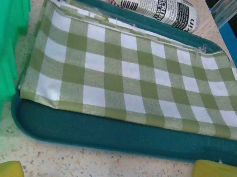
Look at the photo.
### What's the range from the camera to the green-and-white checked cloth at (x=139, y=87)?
about 0.214 m

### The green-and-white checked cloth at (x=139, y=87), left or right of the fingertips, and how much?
right: 0.041 m

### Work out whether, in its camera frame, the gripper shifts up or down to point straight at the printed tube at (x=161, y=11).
up

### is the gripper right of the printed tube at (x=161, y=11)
no

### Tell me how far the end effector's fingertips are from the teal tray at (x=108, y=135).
about 0.087 m

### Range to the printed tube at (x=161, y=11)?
about 0.264 m

